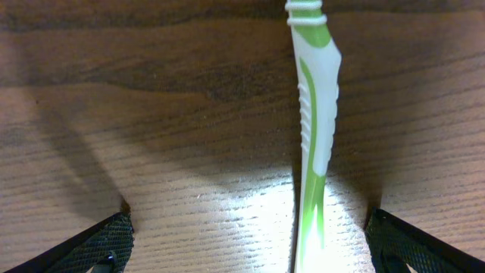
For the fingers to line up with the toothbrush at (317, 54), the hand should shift 2.1cm to the right.
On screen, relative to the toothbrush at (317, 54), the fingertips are lower.
